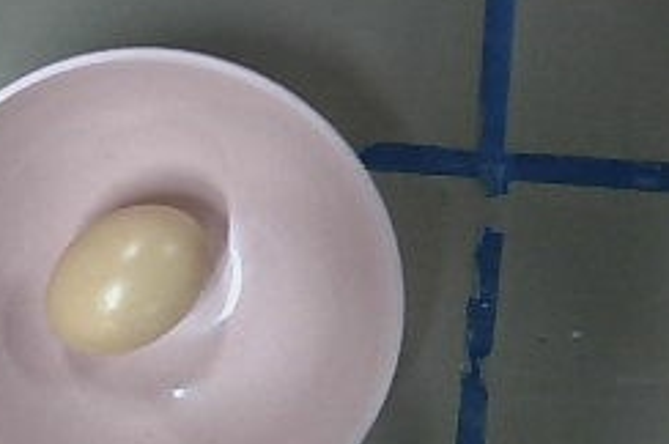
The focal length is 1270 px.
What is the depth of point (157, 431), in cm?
42.5
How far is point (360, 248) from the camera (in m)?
0.391
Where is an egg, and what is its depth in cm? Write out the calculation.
Position in the image: (130, 280)
Opposite edges: (65, 341), (189, 217)
Span in the image = √((189 - 65)² + (341 - 217)²) = 175 px
Actual span ≈ 5.6 cm
Depth = focal length × actual span / span in the image = 1270 × 5.6 / 175 = 40.6 cm
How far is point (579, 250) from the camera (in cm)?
43.5
